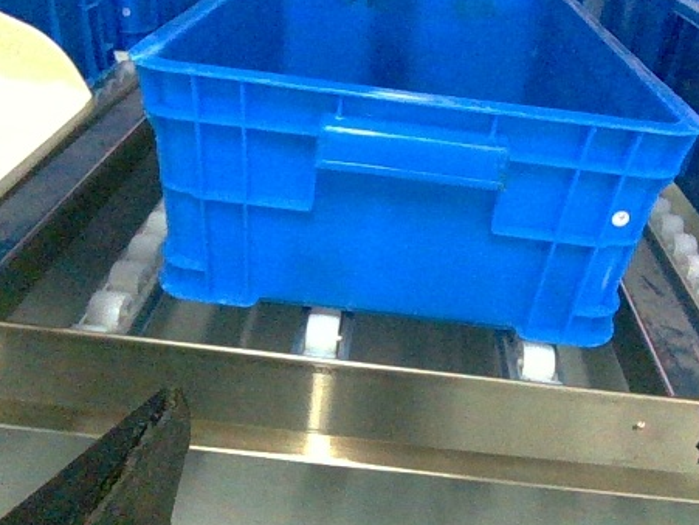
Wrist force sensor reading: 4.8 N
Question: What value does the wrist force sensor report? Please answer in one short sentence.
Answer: The wrist force sensor reports 4.8 N.

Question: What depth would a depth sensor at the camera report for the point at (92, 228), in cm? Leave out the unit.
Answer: 54.9

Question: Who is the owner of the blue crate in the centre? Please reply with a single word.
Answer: Unknown

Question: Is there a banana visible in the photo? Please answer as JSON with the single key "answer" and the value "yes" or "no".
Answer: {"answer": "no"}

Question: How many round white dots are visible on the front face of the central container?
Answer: One white dot.

